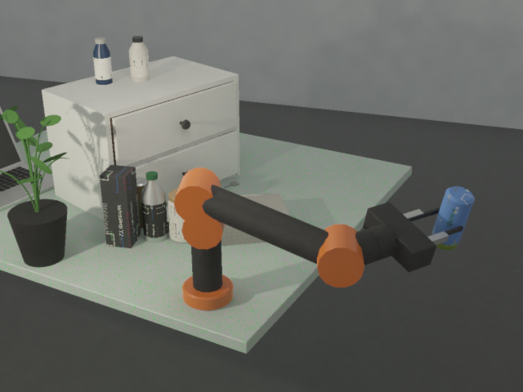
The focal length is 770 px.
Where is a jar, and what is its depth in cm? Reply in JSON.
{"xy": [453, 215], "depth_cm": 160.8}
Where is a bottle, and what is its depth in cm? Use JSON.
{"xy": [102, 62], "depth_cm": 215.5}
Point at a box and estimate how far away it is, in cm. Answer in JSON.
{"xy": [120, 206], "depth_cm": 194.1}
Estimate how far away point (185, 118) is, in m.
2.153
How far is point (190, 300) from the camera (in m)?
1.731
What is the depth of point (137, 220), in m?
2.016
